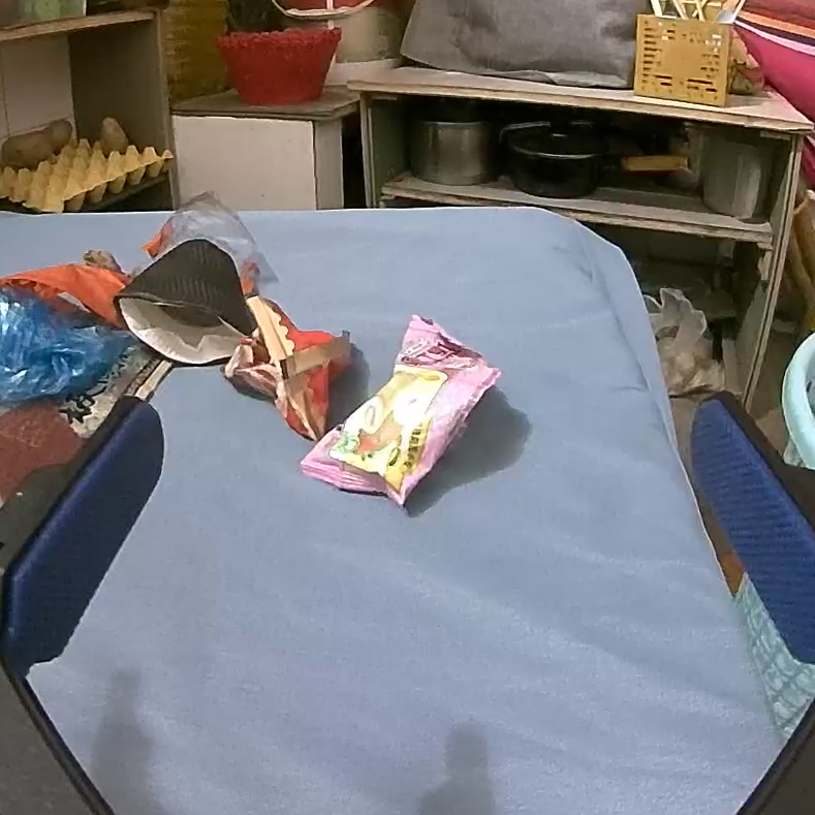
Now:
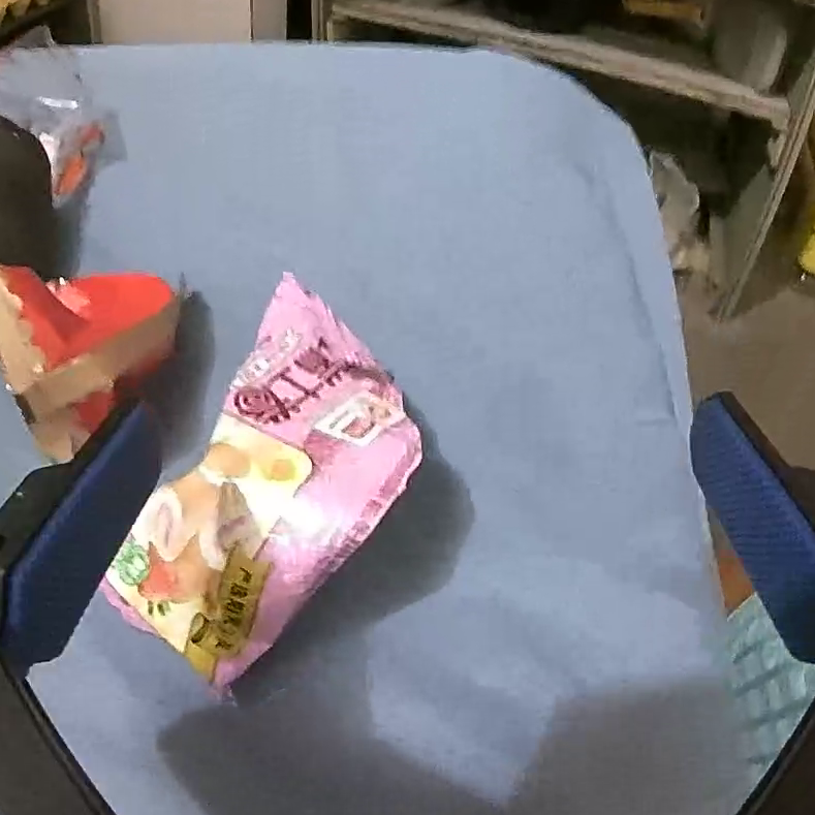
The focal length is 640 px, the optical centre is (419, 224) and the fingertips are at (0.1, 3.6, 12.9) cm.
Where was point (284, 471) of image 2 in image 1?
[434, 378]
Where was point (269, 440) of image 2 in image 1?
[425, 369]
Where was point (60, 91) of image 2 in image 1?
[233, 232]
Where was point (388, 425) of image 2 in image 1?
[483, 364]
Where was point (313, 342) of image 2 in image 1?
[438, 341]
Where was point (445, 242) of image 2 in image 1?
[499, 310]
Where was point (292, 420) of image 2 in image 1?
[434, 365]
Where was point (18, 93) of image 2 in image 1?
[205, 231]
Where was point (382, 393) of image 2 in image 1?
[476, 359]
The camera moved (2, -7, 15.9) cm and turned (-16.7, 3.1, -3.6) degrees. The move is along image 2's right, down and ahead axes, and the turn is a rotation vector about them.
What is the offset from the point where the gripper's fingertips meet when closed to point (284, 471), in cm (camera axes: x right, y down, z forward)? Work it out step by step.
Match in image 1: (434, 378)
Lens distortion: large, but it has little effect on this depth
With the camera's turn undone = (434, 378) rotated by (16.7, -3.1, 3.6) degrees = (396, 188)
Disparity in y = 188 - 471 = -283 px
Pixels from centre = 188 - 224 = -36 px
Depth = (focal length * move down - pixels from centre * move ahead) / disparity = (640 * (-7) - (-36) * 15.9) / (-283) = (-4480 - (-572.4)) / (-283) = -3907.6 / (-283) = 13.8 cm
Right of the camera: about -3.1 cm
Down from the camera: about 5.7 cm
Offset = (right, down, depth) - fingertips = (-3.1, 5.7, 13.8) - (0.1, 3.6, 12.9) = (-3.2, 2.1, 0.9) cm
Between the fingers? no
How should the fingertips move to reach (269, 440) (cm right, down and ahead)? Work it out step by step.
Match in image 1: (425, 369)
Lens distortion: small
With the camera's turn undone = (425, 369) rotated by (16.7, -3.1, 3.6) degrees = (387, 179)
Disparity in y = 179 - 440 = -261 px
Pixels from centre = 179 - 224 = -45 px
Depth = (focal length * move down - pixels from centre * move ahead) / disparity = (640 * (-7) - (-45) * 15.9) / (-261) = (-4480 - (-715.5)) / (-261) = -3764.5 / (-261) = 14.4 cm
Right of the camera: about -3.6 cm
Down from the camera: about 5.2 cm
Offset = (right, down, depth) - fingertips = (-3.6, 5.2, 14.4) - (0.1, 3.6, 12.9) = (-3.7, 1.6, 1.5) cm
Between the fingers? no
